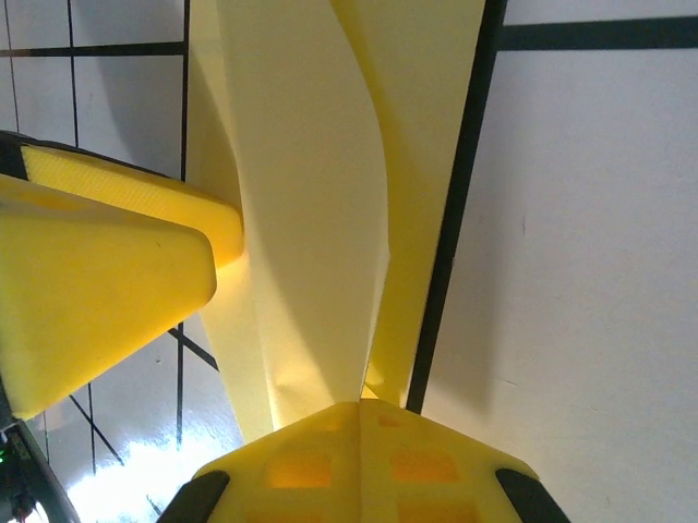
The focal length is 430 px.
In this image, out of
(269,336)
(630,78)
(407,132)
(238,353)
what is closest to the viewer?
(630,78)

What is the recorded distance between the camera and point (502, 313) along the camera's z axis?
79 millimetres

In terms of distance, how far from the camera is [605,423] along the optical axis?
70 mm

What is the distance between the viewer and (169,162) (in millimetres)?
149

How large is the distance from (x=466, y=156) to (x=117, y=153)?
0.508 feet

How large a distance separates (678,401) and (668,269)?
20mm

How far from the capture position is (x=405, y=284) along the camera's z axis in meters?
0.09

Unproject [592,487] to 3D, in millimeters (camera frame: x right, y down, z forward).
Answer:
(41, 38, 72)

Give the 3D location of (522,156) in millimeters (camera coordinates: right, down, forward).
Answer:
(29, -18, 72)

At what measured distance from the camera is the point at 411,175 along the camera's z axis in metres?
0.09

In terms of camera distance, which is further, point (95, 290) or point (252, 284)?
point (252, 284)

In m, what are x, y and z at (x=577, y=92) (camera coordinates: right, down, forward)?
(0.035, -0.027, 0.066)

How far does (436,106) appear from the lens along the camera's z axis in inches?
3.19

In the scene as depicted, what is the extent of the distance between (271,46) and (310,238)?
0.04 metres

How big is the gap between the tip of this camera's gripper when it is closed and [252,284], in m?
0.05

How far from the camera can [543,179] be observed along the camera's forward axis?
0.07 m

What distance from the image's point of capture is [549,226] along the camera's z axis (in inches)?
2.80

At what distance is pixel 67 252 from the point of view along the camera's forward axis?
0.222 ft

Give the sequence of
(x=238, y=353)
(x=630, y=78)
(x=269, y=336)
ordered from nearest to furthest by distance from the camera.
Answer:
(x=630, y=78), (x=269, y=336), (x=238, y=353)

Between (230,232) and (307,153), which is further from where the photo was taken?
(230,232)

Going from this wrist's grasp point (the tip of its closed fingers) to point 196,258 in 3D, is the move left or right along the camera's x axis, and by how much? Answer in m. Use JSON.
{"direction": "left", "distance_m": 0.032}

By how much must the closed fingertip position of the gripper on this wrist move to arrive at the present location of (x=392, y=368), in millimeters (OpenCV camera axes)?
(8, -11, 4)

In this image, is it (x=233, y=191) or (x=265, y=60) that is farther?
(x=233, y=191)

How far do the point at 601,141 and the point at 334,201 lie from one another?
2.00 inches

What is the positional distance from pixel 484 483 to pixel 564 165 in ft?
0.16

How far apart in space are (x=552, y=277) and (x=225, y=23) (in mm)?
104

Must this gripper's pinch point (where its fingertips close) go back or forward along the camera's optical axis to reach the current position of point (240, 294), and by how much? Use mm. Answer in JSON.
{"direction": "forward", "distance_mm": 39}
